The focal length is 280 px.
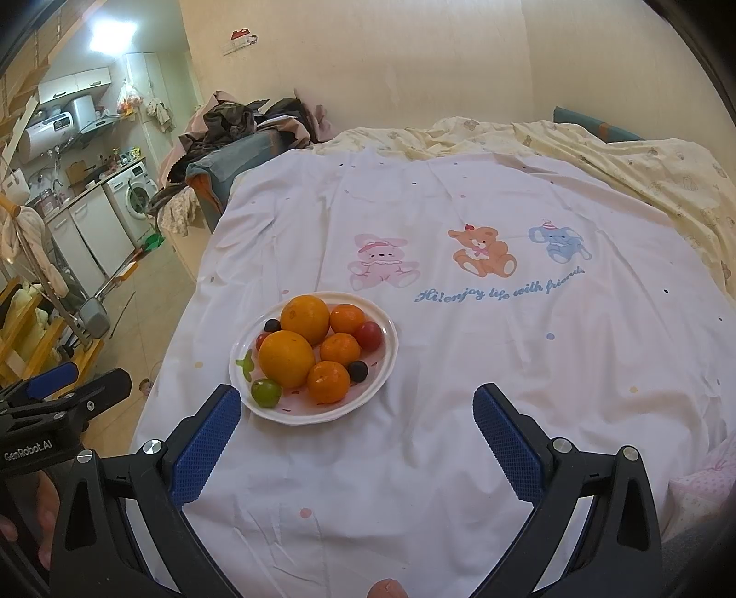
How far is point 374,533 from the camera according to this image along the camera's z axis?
0.543ft

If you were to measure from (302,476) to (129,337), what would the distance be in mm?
1557

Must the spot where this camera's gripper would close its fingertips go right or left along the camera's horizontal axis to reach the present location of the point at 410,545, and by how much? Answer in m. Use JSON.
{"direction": "right", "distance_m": 0.039}

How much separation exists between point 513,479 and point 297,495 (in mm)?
204

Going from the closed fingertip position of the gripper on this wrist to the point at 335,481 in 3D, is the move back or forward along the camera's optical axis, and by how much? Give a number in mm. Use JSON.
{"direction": "forward", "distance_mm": 86}

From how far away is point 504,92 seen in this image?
1182mm

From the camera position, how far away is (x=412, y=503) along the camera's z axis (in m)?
0.182

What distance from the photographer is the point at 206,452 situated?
0.076 m

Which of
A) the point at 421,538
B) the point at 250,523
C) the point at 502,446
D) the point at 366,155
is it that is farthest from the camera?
the point at 366,155

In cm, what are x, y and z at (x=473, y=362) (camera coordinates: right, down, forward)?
(12.6, 6.0, 28.4)

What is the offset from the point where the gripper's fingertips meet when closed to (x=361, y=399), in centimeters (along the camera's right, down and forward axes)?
(0.3, 5.1, 12.7)

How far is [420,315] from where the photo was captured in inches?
13.59

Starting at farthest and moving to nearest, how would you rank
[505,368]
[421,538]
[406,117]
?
[406,117] > [505,368] > [421,538]

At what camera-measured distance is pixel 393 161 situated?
79.7 cm

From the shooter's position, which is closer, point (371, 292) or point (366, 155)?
point (371, 292)

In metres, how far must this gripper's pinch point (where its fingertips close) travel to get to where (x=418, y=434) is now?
0.148

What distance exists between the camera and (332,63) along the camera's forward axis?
1.166m

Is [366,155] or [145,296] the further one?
[145,296]

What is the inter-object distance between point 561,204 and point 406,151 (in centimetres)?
57.4

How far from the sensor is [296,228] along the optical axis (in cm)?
55.7

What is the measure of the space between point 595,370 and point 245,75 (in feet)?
6.502

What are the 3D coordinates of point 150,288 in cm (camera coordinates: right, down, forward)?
(-139.1, -12.2, 154.0)

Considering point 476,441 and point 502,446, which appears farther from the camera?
point 476,441

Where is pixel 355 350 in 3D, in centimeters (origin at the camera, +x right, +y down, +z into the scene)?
(-0.1, 4.8, 30.8)

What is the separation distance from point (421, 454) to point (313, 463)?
0.323 feet

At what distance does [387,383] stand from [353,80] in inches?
65.07

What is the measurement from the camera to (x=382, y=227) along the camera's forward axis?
522mm
